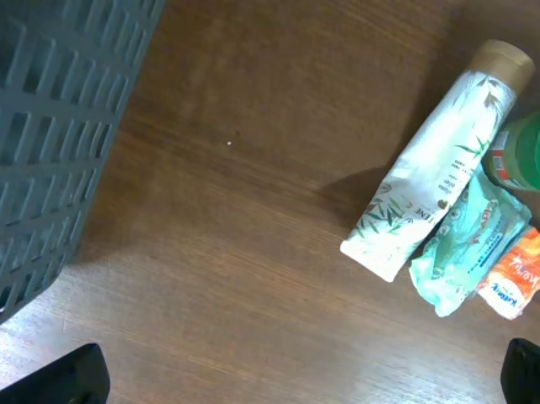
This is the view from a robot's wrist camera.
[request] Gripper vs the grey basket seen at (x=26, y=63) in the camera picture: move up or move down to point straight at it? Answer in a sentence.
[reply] The gripper, to aim squarely at the grey basket, must move in the image up.
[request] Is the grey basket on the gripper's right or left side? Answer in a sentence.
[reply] In this image, the grey basket sits on the gripper's left.
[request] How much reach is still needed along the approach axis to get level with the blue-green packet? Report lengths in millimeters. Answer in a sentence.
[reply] The approach depth from the fingertips to the blue-green packet is about 226 millimeters.
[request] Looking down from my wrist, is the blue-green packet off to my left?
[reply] No.
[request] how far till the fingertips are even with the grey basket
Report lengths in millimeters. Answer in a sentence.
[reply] The forward distance from the fingertips along the tool axis to the grey basket is 114 millimeters.
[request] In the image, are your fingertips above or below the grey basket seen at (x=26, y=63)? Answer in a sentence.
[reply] In the image, the fingertips are below the grey basket seen at (x=26, y=63).
